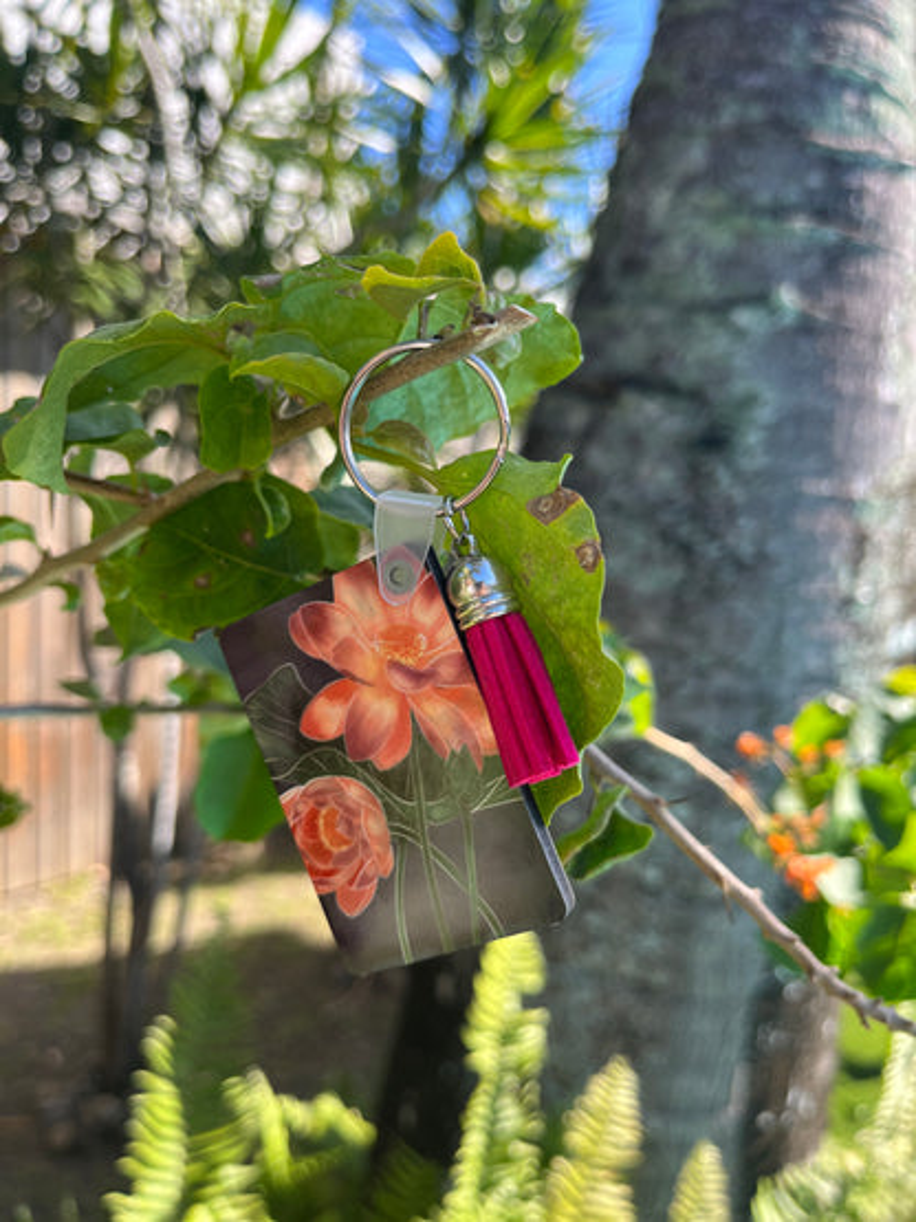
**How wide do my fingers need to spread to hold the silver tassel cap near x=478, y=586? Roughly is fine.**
roughly 1 centimetre

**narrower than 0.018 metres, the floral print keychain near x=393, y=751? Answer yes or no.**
no

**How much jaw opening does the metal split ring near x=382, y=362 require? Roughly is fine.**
roughly 3 centimetres

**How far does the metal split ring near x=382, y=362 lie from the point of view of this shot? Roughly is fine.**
roughly 25 centimetres

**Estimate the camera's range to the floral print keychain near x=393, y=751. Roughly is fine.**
roughly 27 centimetres

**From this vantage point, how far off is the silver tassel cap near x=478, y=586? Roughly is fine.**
roughly 25 centimetres

